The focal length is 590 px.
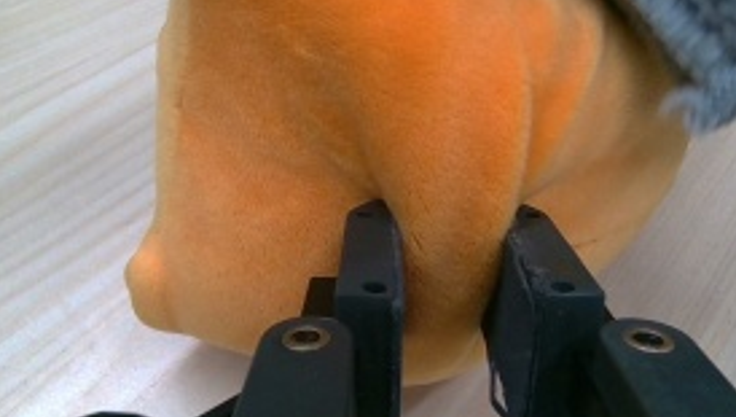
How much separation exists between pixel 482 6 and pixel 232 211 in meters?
0.050

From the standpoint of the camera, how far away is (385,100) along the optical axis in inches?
3.19

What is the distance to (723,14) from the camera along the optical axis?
0.294 feet

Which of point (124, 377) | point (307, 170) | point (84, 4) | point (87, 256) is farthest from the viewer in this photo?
point (84, 4)

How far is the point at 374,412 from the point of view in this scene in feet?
0.253

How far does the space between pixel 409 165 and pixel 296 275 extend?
0.029 meters

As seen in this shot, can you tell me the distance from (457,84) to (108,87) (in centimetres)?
17.8

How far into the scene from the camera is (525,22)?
84 mm

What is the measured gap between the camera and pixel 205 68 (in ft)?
0.290

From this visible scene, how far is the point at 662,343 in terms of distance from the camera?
69 millimetres

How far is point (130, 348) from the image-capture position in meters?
0.155

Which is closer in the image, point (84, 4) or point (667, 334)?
point (667, 334)

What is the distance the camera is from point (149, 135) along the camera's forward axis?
204 millimetres

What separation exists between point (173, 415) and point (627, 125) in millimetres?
122

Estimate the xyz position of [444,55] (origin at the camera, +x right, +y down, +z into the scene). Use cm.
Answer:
(1.0, -2.0, 7.8)

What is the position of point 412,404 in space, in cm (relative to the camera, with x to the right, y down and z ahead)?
(1.2, 5.1, 14.9)

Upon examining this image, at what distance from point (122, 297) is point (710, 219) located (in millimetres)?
187

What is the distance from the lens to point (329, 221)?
0.096 meters

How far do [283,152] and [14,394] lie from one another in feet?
0.354

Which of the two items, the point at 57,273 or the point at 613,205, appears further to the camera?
the point at 57,273

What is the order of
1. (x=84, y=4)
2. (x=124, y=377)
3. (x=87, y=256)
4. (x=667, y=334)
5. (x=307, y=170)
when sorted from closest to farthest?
(x=667, y=334), (x=307, y=170), (x=124, y=377), (x=87, y=256), (x=84, y=4)

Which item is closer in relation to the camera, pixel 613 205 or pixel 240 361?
pixel 613 205

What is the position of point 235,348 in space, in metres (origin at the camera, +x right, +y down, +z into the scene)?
(-0.027, 0.028, 0.119)
